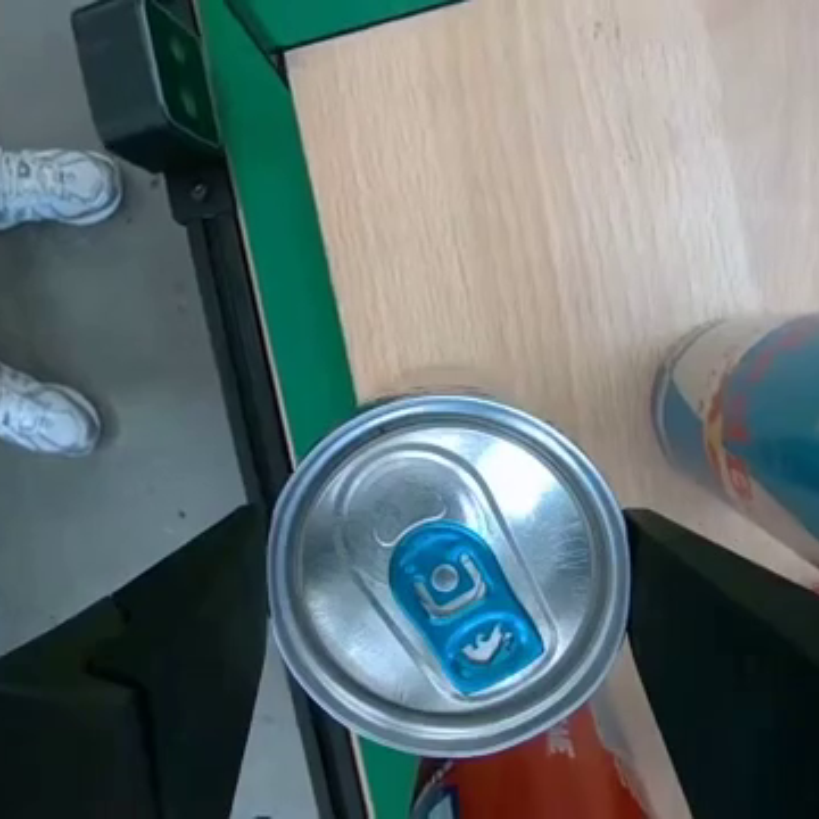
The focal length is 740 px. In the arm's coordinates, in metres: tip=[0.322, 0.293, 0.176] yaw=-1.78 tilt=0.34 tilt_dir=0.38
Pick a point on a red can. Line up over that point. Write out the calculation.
Red can: at (451, 578)
Spot straight below the gripper: (445, 538)
Gap right in the picture ≈ 0.003 m
Gap up in the picture ≈ 0.001 m
Picture right, in the arm's axes = (cos(yaw), sin(yaw)) = (cos(-1.78), sin(-1.78)) = (-0.208, -0.978)
Picture up, in the arm's axes = (-sin(yaw), cos(yaw)) = (0.978, -0.208)
Move = gap right × picture right + gap up × picture up = 0.003 × (-0.208, -0.978) + 0.001 × (0.978, -0.208) = (0.000, -0.003) m
Target = tip + move = (0.322, 0.293) + (0.000, -0.003) = (0.322, 0.290) m
Distance to move = √(0.000² + (-0.003)²) = 0.003 m
Lined up already (within 0.02 m)? 0.003 < 0.02, so yes
